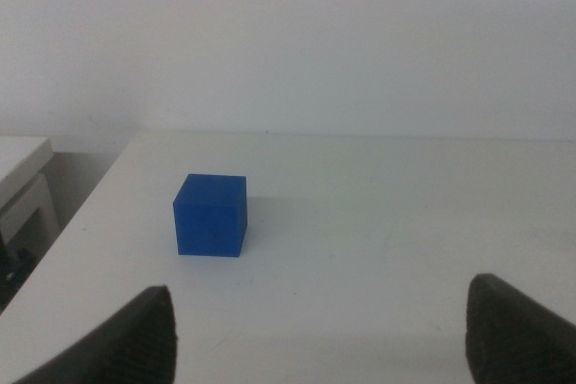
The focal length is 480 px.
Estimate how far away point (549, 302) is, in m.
0.370
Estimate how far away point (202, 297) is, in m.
0.371
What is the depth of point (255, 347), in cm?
32.9
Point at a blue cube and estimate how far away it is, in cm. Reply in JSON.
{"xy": [210, 202], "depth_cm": 38.4}
